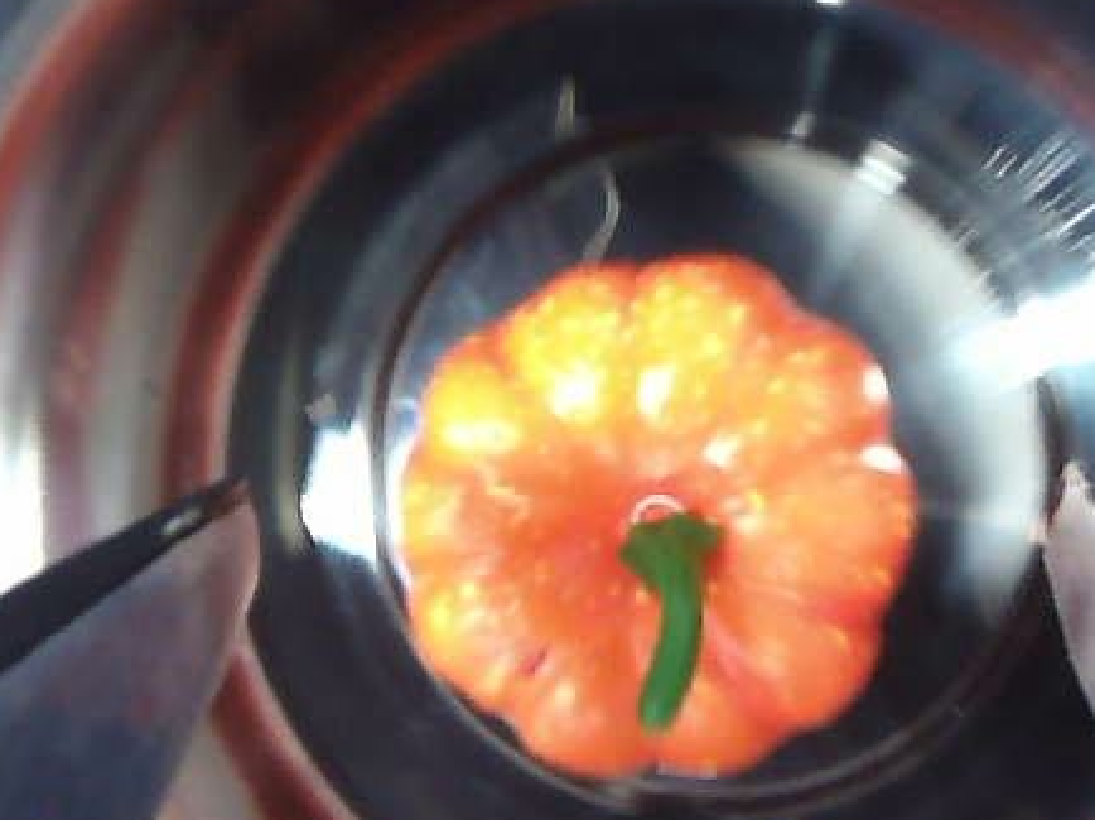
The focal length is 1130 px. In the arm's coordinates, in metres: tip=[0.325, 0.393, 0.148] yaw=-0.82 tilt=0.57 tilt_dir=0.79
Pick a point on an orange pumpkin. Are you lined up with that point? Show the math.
Orange pumpkin: pixel (654, 425)
Spot straight below the gripper: (657, 510)
Error right in the image ≈ 0.000 m
Error up in the image ≈ 0.011 m
Image right, in the arm's axes = (cos(yaw), sin(yaw)) = (cos(-0.82), sin(-0.82)) = (0.682, -0.731)
Image up, in the arm's axes = (-sin(yaw), cos(yaw)) = (0.731, 0.682)
Move = error right × image right + error up × image up = 0.000 × (0.682, -0.731) + 0.011 × (0.731, 0.682) = (0.008, 0.008) m
Goal = tip + move = (0.325, 0.393) + (0.008, 0.008) = (0.333, 0.401) m
Distance to move = √(0.008² + 0.008²) = 0.011 m
Lined up (within 0.02 m)? 0.011 < 0.02, so yes
